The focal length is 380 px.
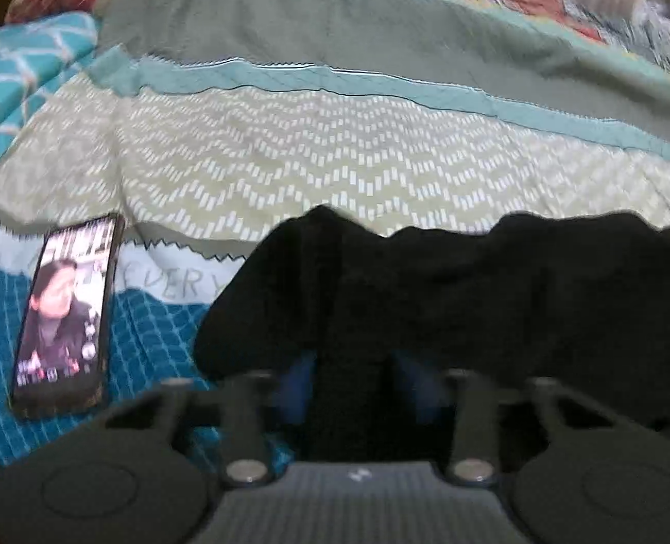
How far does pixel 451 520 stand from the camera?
46mm

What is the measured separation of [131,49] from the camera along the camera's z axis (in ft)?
1.551

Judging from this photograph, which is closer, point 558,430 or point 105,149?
point 558,430

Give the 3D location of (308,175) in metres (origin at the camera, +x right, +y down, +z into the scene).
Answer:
(-0.021, -0.073, 0.287)

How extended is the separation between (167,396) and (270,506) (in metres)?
0.045

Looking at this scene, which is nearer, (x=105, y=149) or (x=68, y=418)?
(x=68, y=418)

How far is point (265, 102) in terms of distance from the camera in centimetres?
38.8

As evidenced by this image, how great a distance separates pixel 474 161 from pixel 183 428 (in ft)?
1.088

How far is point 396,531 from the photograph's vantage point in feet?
0.147

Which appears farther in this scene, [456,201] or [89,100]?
[89,100]

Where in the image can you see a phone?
(64, 310)

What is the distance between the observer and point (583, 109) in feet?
1.552

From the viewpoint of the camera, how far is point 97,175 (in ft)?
0.950

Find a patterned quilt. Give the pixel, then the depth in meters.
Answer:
(350, 160), 0.305 meters

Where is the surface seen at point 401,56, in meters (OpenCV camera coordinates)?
(0.097, -0.326, 0.510)

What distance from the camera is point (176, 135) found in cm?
33.7

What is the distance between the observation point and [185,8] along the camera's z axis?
1.638 feet

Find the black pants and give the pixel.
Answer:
[531,304]

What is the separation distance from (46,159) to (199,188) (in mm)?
222

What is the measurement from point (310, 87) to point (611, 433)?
449 mm
